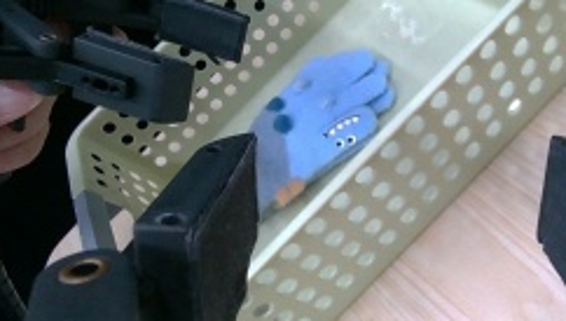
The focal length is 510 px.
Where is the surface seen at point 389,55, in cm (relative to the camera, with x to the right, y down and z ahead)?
(7.3, -7.2, 33.7)

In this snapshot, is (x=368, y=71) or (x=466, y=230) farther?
(x=368, y=71)

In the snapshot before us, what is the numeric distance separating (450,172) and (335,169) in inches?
3.47

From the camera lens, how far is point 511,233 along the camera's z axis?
233 millimetres

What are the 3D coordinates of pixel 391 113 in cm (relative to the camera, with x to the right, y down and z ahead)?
(6.8, -2.9, 30.9)

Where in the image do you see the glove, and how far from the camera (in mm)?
(328, 120), 312 mm

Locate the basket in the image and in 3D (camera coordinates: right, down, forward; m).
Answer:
[543,26], at (0.119, -0.061, 0.215)

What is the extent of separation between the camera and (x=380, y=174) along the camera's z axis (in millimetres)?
216

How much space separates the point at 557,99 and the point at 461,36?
7.9 centimetres

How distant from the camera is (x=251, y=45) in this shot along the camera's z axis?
0.381 meters

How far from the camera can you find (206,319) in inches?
2.95

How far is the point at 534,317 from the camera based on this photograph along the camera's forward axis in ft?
0.691

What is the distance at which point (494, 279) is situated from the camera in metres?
0.228

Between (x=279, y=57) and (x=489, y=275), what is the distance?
234mm

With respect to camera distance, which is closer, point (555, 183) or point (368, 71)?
point (555, 183)

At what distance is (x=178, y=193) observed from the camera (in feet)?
0.260

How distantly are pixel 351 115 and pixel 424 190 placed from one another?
0.082 m

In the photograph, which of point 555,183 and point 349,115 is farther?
point 349,115

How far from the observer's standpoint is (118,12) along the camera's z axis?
0.240 m
